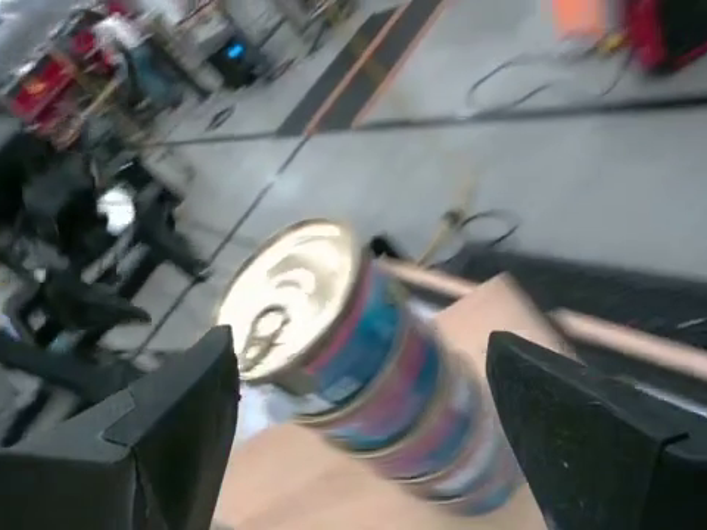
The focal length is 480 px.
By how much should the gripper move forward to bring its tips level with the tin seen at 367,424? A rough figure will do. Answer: 8 cm
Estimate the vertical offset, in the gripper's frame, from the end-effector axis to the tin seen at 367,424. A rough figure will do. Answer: 8 cm down
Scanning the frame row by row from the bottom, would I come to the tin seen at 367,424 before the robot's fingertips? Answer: yes
